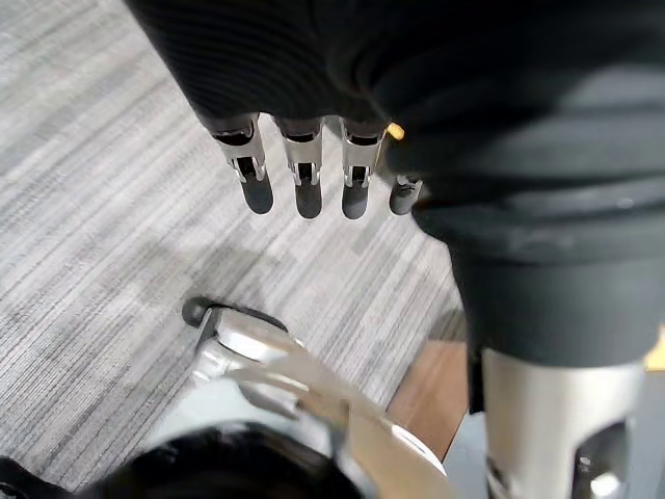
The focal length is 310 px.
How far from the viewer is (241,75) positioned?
7.3 cm

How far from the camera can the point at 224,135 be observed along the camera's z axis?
0.394 ft

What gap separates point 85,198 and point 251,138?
52.3 centimetres

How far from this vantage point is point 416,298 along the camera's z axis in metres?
0.718

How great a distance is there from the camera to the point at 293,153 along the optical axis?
0.152 metres

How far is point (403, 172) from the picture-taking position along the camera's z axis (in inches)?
2.35

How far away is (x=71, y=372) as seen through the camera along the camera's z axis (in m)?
0.462

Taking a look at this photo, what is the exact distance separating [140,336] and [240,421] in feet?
1.453

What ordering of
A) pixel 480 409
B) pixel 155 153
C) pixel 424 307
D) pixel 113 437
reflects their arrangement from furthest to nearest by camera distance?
1. pixel 424 307
2. pixel 155 153
3. pixel 113 437
4. pixel 480 409

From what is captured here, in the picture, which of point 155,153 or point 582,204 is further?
point 155,153

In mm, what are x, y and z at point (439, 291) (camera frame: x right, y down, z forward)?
(233, 75, 747)

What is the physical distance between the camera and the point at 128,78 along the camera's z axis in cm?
54.5

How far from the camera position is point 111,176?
51.5cm

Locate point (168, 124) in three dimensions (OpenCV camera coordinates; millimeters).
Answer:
(-308, -243, 560)

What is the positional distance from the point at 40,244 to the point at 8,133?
179mm

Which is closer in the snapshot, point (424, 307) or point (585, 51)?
point (585, 51)

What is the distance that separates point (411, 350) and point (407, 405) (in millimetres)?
123

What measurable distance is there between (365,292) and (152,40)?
0.619 metres

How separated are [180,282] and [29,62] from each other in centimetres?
42.5

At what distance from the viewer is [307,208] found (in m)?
0.215

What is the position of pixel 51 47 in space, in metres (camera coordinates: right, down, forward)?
(-0.480, -0.352, 0.508)

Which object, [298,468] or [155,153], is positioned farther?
[155,153]

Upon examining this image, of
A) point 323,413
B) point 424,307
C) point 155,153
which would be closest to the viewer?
point 323,413
